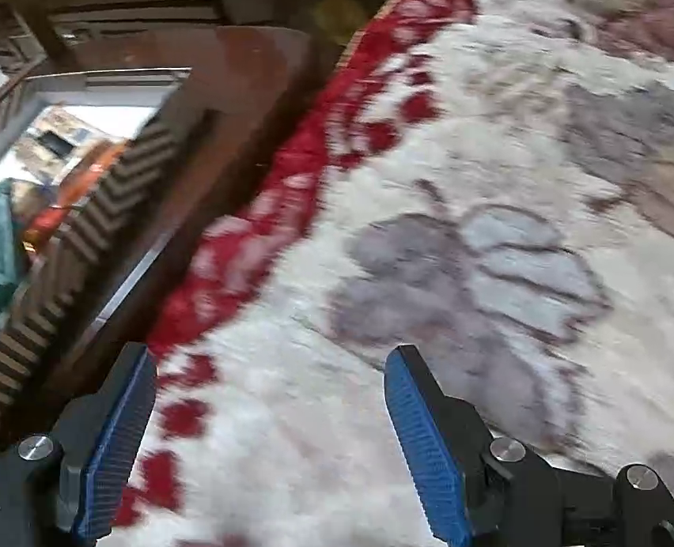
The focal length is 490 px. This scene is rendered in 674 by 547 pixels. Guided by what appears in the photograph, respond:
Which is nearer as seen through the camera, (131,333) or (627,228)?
(627,228)

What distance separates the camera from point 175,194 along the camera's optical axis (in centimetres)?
28.9

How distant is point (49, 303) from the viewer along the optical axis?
0.24 metres

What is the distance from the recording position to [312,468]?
19.9 cm

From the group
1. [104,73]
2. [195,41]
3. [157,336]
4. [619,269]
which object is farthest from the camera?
[195,41]

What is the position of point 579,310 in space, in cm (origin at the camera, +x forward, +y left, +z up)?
(21.2, -11.6, -1.9)

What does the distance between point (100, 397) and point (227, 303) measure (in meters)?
0.17

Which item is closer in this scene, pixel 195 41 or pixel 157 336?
pixel 157 336

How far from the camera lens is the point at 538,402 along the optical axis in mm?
181

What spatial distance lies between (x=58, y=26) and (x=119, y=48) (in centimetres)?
69.3

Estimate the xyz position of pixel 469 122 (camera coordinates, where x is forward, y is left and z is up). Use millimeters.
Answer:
(279, -82, 89)

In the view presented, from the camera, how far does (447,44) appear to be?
0.33m

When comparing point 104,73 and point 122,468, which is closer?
point 122,468

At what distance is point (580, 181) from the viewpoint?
24.7cm

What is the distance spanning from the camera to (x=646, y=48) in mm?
305

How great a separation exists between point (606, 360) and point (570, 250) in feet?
0.20

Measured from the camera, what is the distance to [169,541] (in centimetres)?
19.0

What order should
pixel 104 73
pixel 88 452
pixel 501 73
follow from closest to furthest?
pixel 88 452, pixel 501 73, pixel 104 73

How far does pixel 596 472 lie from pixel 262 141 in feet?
0.89

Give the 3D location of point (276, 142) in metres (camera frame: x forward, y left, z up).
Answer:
(0.317, 0.040, 0.088)

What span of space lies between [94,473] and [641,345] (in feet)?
0.75

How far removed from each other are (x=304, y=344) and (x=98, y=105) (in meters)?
0.29

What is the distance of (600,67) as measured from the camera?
0.924 ft
